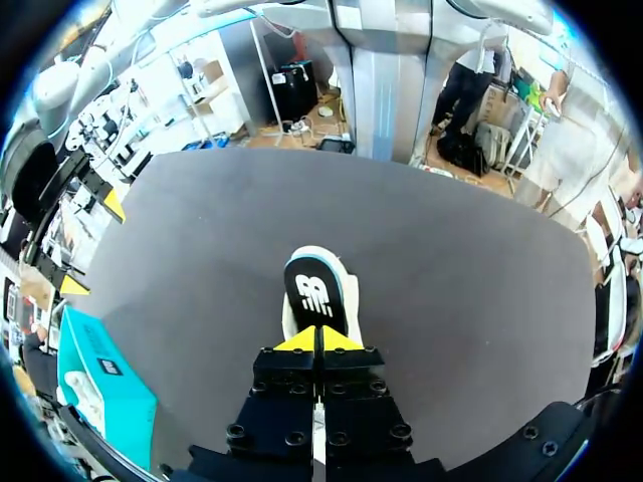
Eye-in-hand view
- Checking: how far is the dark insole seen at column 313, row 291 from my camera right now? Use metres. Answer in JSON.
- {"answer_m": 0.223}
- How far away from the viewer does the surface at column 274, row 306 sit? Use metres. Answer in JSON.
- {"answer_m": 0.314}
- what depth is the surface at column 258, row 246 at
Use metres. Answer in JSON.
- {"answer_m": 0.369}
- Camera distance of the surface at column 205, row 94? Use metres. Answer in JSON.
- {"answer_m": 1.434}
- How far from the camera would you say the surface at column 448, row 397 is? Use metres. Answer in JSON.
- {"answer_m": 0.208}
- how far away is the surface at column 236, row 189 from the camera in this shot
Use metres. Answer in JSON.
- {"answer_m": 0.449}
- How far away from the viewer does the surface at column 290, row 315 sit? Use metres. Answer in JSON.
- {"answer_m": 0.230}
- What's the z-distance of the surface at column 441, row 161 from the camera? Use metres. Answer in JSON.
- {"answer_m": 1.408}
